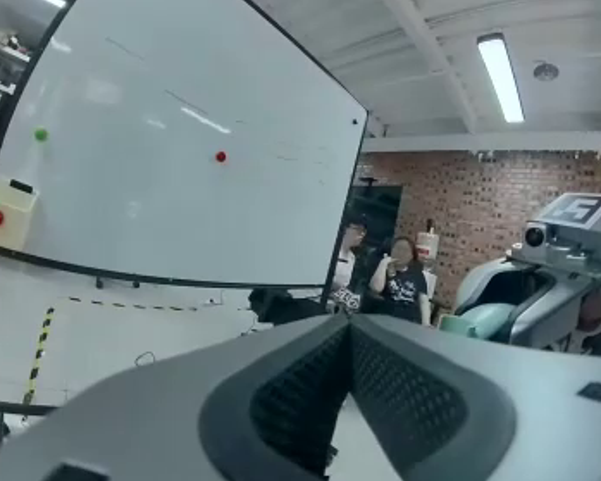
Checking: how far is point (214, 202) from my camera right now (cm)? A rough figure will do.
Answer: Looks like 85 cm.
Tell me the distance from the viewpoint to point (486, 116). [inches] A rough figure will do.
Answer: Close to 114 in.
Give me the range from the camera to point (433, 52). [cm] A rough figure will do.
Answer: I'd estimate 188 cm.
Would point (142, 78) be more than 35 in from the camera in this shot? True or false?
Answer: false
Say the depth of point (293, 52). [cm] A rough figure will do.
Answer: About 89 cm from the camera.
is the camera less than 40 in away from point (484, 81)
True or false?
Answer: false
